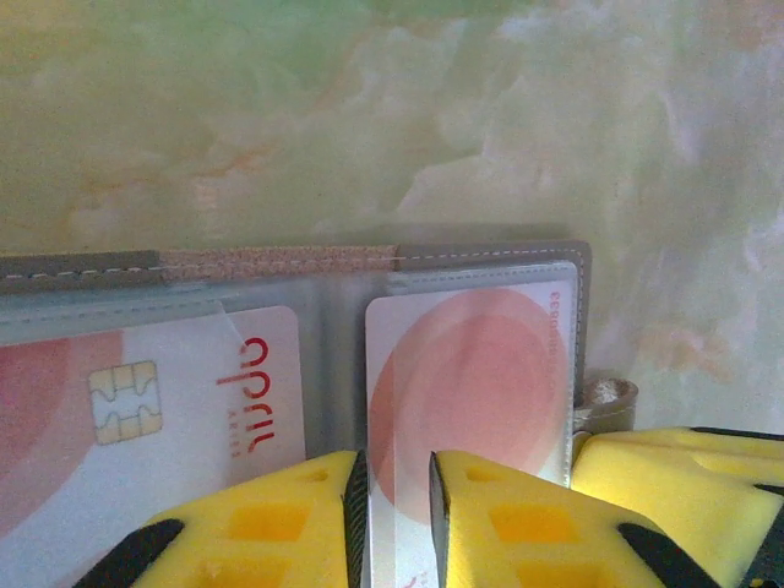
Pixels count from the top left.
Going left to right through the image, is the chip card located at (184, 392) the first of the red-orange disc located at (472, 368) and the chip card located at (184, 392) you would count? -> yes
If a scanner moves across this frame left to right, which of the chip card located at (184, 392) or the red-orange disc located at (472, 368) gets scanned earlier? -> the chip card
